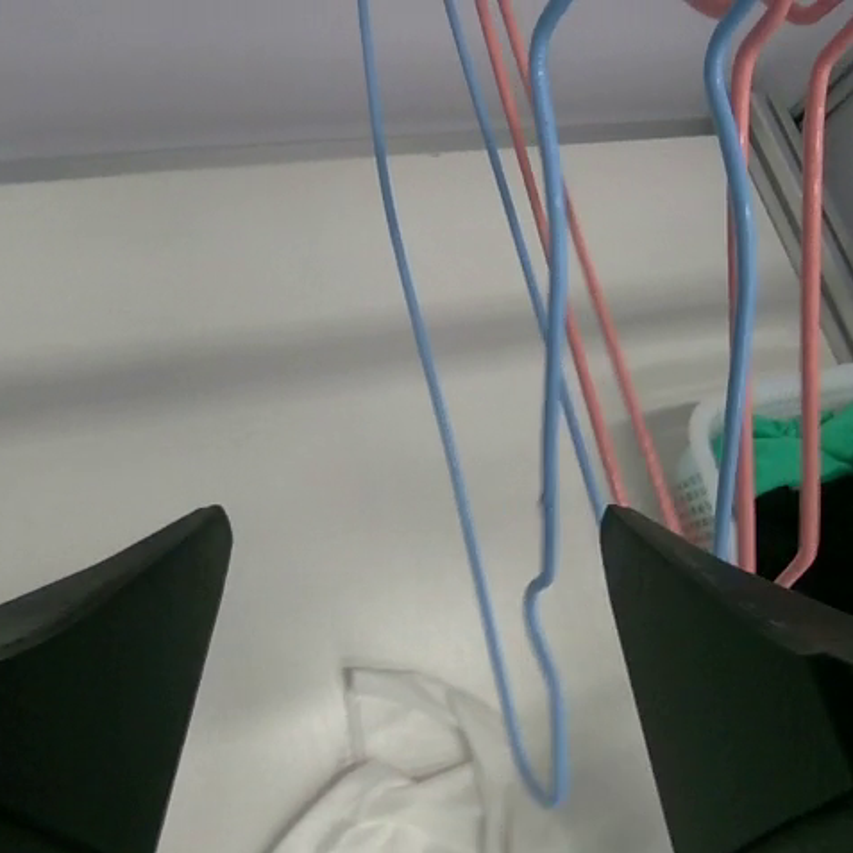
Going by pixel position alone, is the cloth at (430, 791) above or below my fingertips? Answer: below
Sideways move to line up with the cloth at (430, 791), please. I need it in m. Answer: right by 0.008
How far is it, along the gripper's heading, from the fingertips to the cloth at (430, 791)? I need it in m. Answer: 0.033
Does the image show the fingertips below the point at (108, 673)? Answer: no
